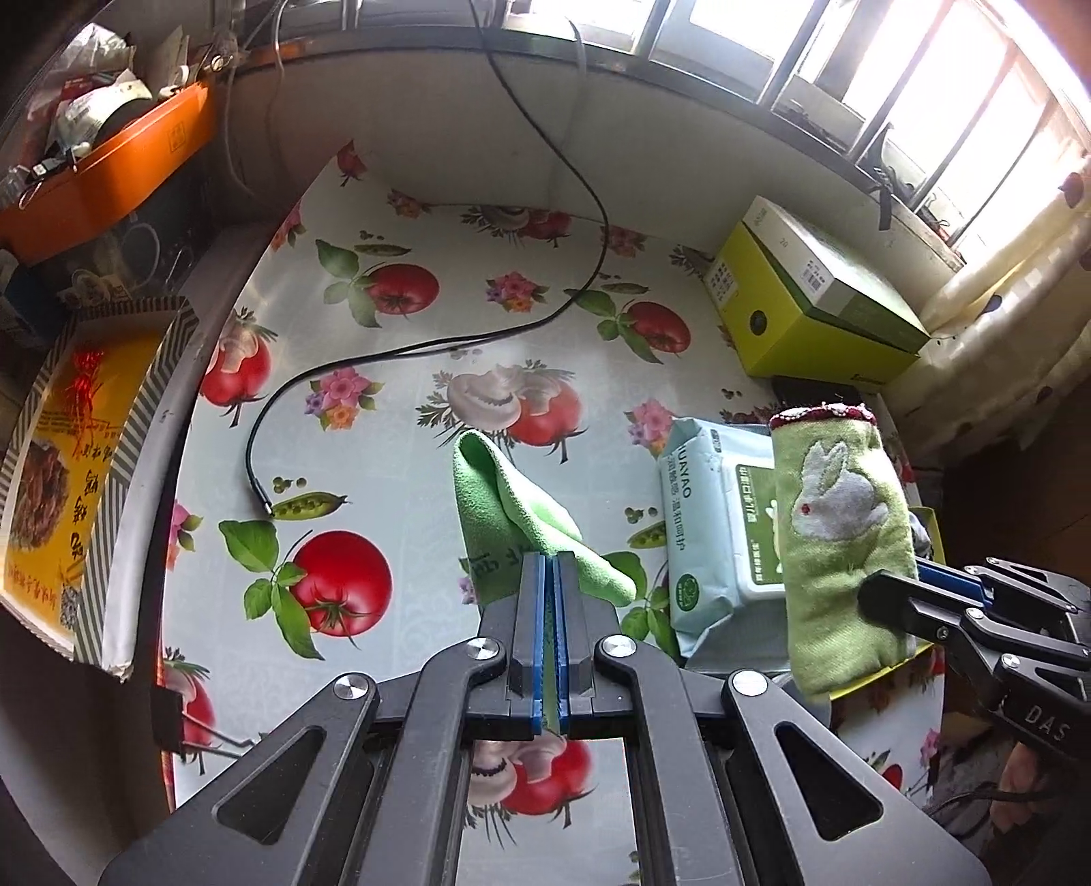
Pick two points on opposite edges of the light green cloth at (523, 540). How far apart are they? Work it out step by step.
True span ≈ 3.9 cm
Opposite edges: (474, 587), (560, 505)
Apparent span = √((560 − 474)² + (587 − 505)²) = 119 px
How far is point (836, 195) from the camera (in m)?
0.34
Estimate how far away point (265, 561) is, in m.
0.22
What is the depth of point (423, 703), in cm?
6.3
